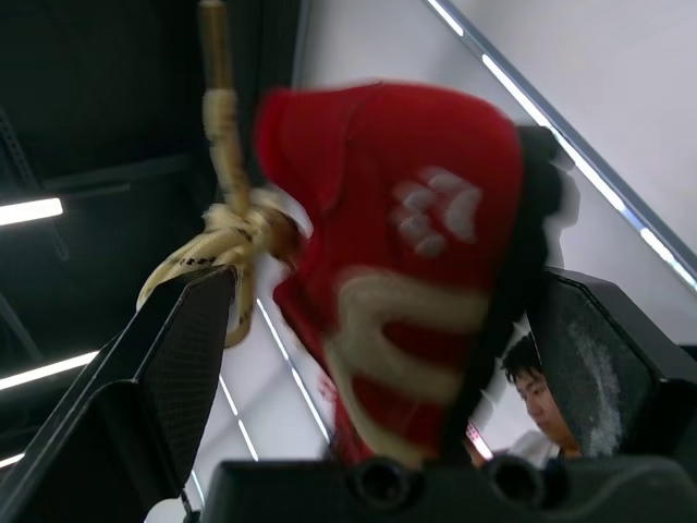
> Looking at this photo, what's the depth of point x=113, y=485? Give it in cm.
6.2 centimetres
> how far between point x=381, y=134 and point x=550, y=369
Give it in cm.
6.1 centimetres
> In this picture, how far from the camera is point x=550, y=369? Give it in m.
0.088 metres
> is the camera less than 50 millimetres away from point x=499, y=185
No
